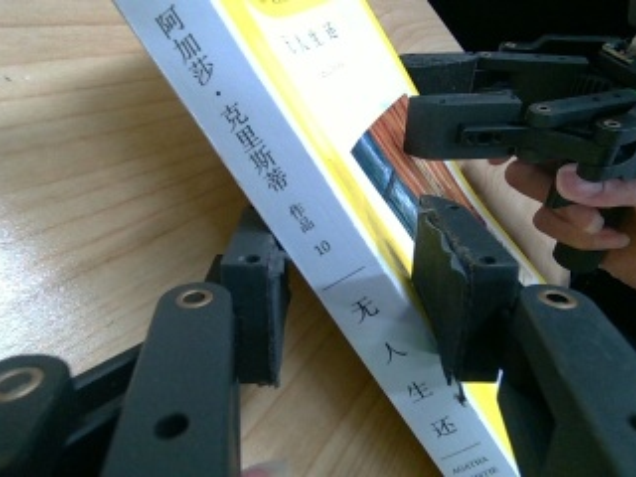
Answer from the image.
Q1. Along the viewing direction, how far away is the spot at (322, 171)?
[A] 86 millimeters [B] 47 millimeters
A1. A

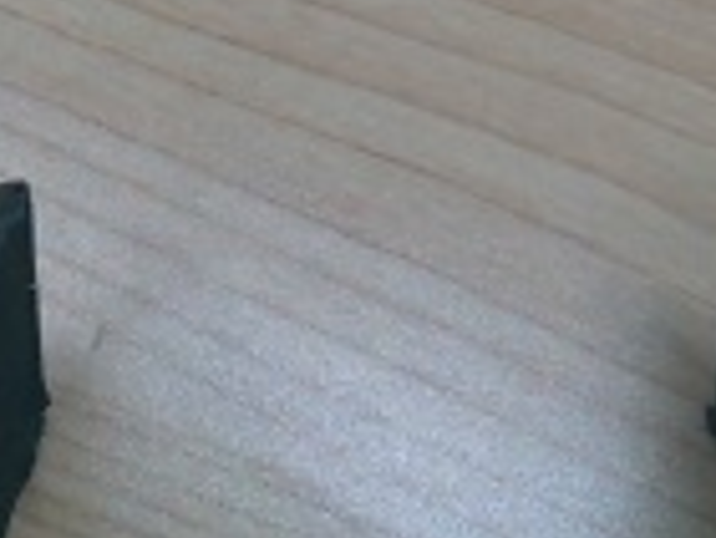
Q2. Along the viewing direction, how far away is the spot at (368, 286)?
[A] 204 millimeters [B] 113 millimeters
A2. B

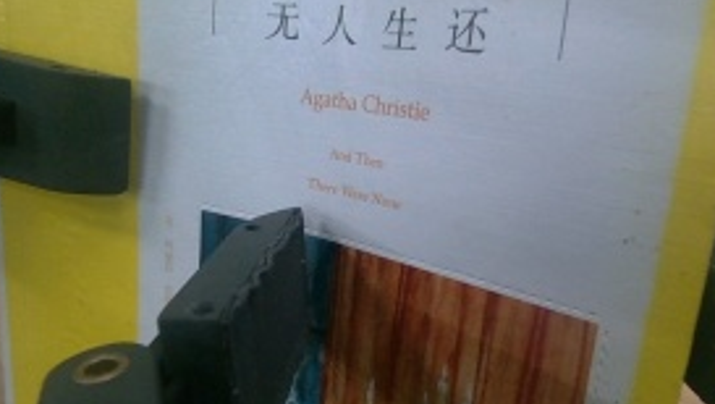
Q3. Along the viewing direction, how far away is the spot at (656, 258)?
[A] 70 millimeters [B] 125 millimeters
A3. A

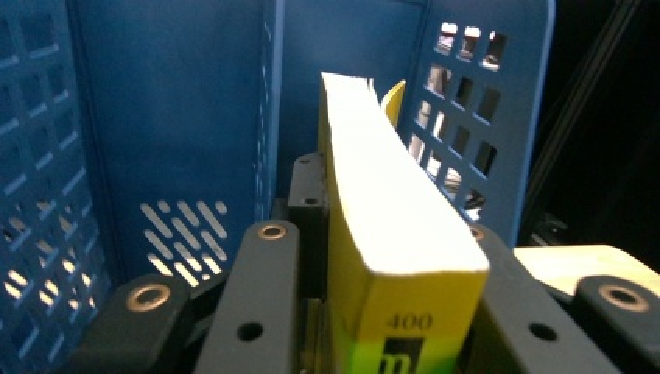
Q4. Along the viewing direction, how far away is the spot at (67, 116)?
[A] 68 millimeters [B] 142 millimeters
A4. B

